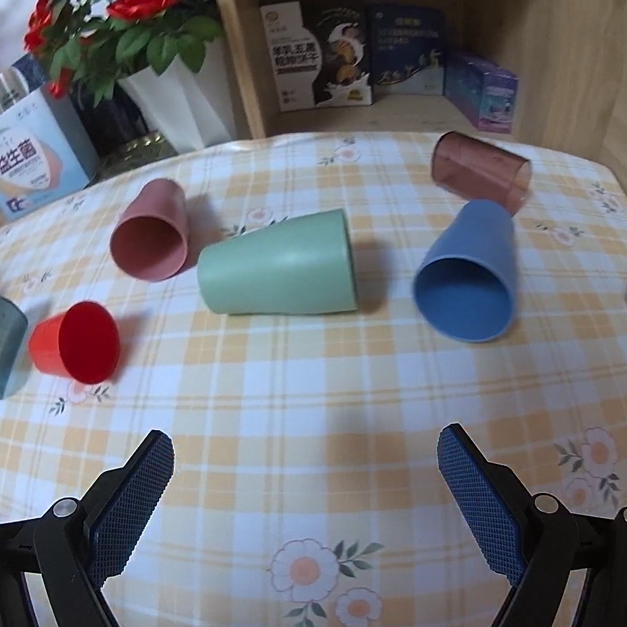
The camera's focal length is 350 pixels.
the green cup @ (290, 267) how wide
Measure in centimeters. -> Somewhere near 6.0 cm.
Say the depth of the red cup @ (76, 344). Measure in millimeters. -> 227 mm, roughly.
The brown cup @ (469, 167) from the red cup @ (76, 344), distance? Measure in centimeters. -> Roughly 37.8 cm in a straight line.
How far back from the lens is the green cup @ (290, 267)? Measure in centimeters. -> Somewhere near 21.4 cm.
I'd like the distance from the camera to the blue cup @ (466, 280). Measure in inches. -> Approximately 9.8 in.
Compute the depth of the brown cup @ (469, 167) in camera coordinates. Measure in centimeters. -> Roughly 28.0 cm.
